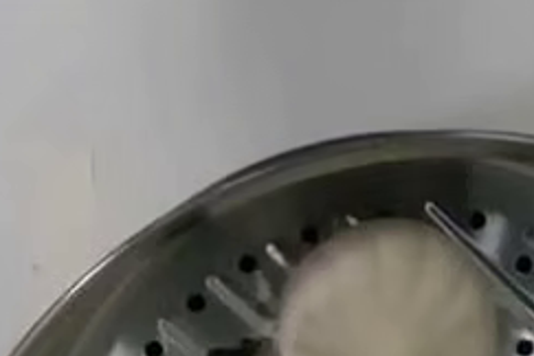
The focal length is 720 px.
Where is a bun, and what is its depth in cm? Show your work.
Location: (383, 328)
Endpoints: (280, 319), (497, 319)
Size in the image = 497 − 280 = 217 px
Actual size ≈ 7.2 cm
Distance = focal length × actual size / size in the image = 720 × 7.2 / 217 = 23.9 cm
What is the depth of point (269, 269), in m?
0.260
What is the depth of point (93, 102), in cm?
39.1
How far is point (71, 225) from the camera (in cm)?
39.2
